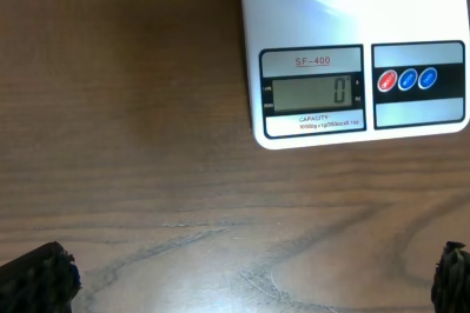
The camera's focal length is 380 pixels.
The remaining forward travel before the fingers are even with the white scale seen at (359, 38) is 0.176m.
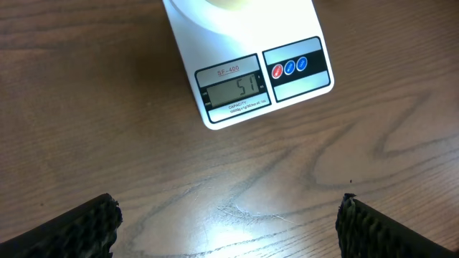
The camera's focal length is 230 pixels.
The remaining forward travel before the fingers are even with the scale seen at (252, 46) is 0.179m.
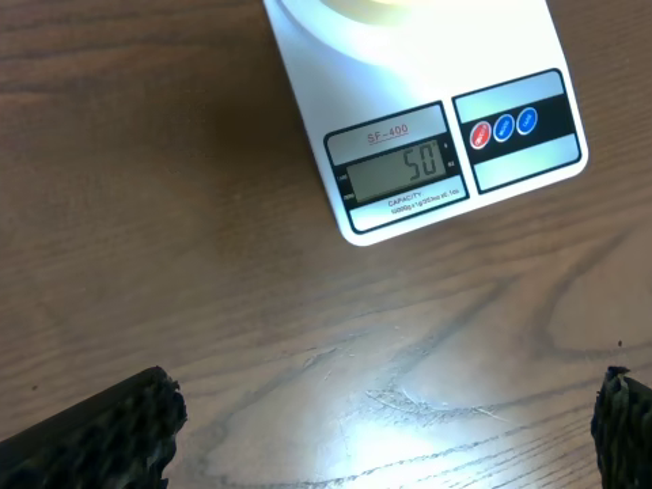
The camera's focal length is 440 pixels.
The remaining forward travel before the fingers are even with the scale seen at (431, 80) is 0.181m.
